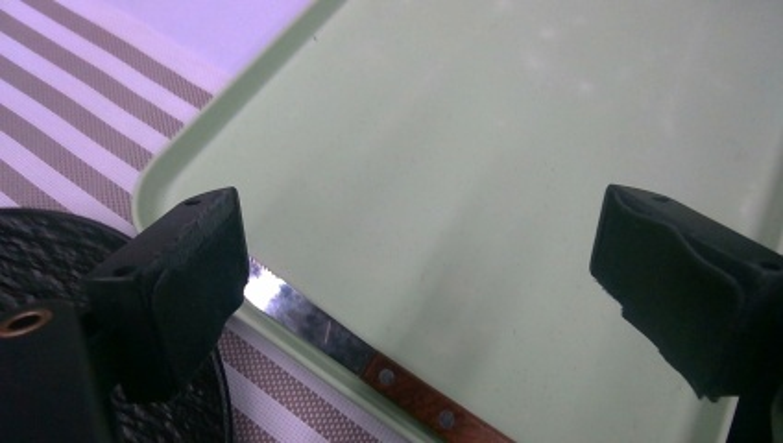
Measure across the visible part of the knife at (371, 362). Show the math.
True size ≈ 1.2 cm
Endpoints: (361, 377), (378, 353)
Size in pixels = √((378 - 361)² + (377 - 353)²) = 29 px
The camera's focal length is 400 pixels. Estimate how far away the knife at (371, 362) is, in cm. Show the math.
Distance from the camera = focal length · true size / size in pixels = 400 · 1.2 / 29 = 16.6 cm
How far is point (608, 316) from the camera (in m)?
0.177
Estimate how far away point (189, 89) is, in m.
0.220
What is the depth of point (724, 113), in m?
0.222
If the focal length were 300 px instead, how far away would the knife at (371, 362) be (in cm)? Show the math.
Distance from the camera = focal length · true size / size in pixels = 300 · 1.2 / 29 = 12.4 cm
